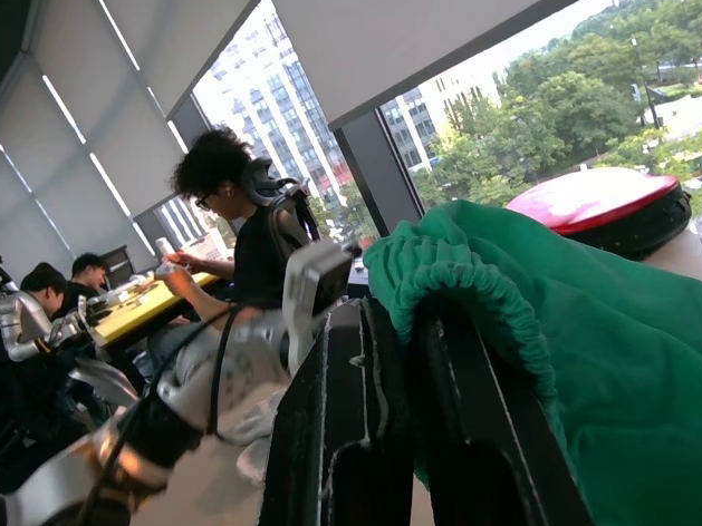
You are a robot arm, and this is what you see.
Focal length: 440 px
1. Which is nearest the camera out of the spot at <59, 488> and the spot at <550, 302>?
(A) the spot at <550, 302>
(B) the spot at <59, 488>
A
2. Which of the spot at <633, 387> and the spot at <671, 204> is at the greater distance from the camera?
(A) the spot at <671, 204>
(B) the spot at <633, 387>
A
3. Which has the lower depth value, the spot at <680, 353> or the spot at <195, 383>?
(A) the spot at <195, 383>
(B) the spot at <680, 353>
B
4. So is the spot at <136, 447> further from the camera than 200mm, would you say?
(A) No
(B) Yes
B
5. I'd like to know the distance between the spot at <633, 387> and the spot at <680, 353>.
13mm
6. Distance from the spot at <550, 302> to the spot at <195, 383>?
(A) 1192mm
(B) 601mm
(C) 153mm
(D) 303mm
D
